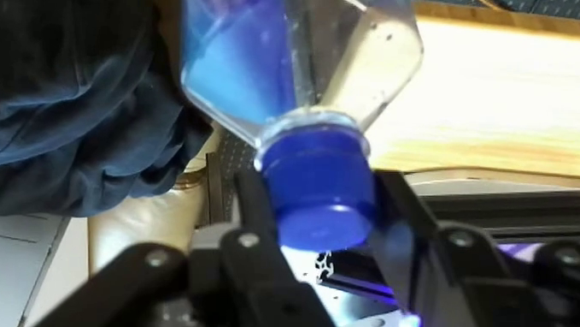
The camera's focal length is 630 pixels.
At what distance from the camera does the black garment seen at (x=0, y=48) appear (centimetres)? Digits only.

53

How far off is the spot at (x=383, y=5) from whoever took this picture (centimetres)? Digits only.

18

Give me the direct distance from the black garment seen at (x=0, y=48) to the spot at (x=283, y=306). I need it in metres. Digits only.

0.52

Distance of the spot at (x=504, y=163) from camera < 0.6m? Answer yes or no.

Yes.

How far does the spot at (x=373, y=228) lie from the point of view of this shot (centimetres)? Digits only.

17

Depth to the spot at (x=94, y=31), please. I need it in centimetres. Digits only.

52

